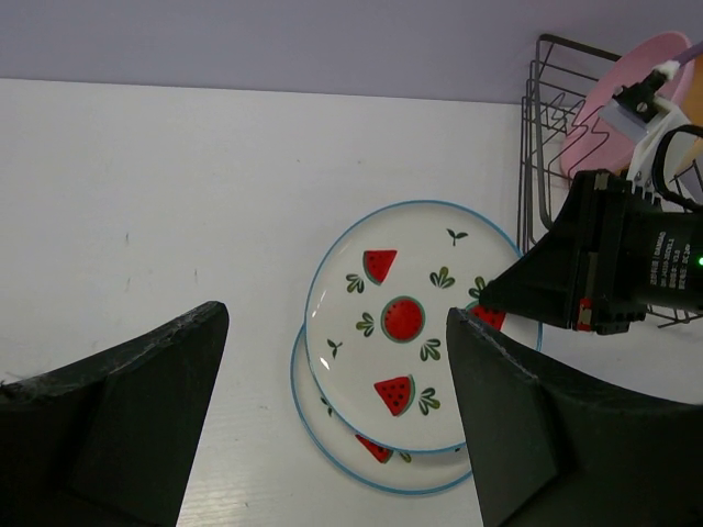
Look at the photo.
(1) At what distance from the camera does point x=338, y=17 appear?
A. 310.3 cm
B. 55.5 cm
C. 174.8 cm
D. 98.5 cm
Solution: B
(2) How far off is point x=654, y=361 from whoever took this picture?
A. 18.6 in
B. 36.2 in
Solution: A
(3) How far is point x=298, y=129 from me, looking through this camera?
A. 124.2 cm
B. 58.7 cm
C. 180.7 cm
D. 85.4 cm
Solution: B
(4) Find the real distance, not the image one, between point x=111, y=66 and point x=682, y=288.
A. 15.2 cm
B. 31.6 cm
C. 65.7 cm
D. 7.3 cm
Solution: C
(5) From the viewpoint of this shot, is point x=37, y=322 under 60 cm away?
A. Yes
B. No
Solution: A
